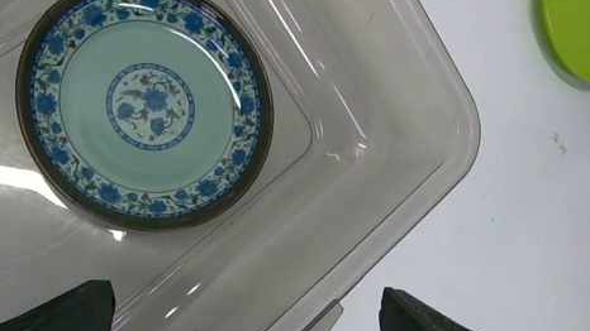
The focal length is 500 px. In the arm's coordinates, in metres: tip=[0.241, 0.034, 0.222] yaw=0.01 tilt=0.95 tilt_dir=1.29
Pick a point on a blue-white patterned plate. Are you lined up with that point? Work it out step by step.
Blue-white patterned plate: at (143, 95)
Spot straight below the gripper: (142, 266)
Error right in the image ~ -0.007 m
Error up in the image ~ 0.106 m
Image right, in the arm's axes = (cos(yaw), sin(yaw)) = (cos(0.01), sin(0.01)) = (1.000, 0.010)
Image up, in the arm's axes = (-sin(yaw), cos(yaw)) = (-0.010, 1.000)
Move = error right * image right + error up * image up = -0.007 * (1.000, 0.010) + 0.106 * (-0.010, 1.000) = (-0.008, 0.106) m
New position = tip + move = (0.241, 0.034) + (-0.008, 0.106) = (0.233, 0.140) m
Length of the move = sqrt((-0.008)**2 + 0.106**2) = 0.106 m
Lined up (within 0.02 m)? 0.106 >= 0.02, so no
